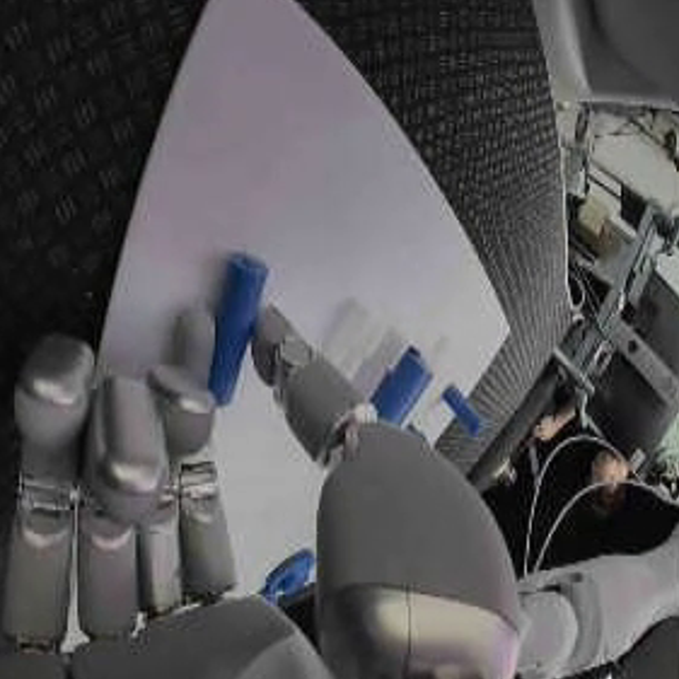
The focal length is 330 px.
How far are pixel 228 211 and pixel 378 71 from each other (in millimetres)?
78

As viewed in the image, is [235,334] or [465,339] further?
[465,339]

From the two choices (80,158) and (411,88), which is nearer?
(80,158)

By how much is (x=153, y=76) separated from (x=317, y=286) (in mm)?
99

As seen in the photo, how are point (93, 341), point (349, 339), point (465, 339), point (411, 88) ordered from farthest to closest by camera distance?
point (465, 339)
point (349, 339)
point (411, 88)
point (93, 341)

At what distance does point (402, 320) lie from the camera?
0.214 m

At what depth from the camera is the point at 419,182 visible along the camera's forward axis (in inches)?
6.54

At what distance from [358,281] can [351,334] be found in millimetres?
28

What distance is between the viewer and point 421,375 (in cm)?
19.6

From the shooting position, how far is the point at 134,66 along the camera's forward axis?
71 mm

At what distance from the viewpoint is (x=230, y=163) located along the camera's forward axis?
102mm

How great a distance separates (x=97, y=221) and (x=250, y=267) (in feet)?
0.180

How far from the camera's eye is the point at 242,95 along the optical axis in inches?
3.71

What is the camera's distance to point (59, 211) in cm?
7.2

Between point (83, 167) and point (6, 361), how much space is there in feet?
0.205

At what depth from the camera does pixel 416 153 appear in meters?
0.156

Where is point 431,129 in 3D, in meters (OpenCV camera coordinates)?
(0.050, -0.084, 0.156)

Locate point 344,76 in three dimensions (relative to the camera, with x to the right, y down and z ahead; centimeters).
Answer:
(0.7, -8.0, 11.4)

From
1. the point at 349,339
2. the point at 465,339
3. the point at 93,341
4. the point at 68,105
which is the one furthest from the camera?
the point at 465,339

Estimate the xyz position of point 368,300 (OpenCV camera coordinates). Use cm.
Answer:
(1.6, -1.7, 18.4)

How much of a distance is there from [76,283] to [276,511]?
20.6 centimetres

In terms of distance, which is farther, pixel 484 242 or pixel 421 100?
pixel 484 242

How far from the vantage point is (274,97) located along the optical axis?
3.99 inches
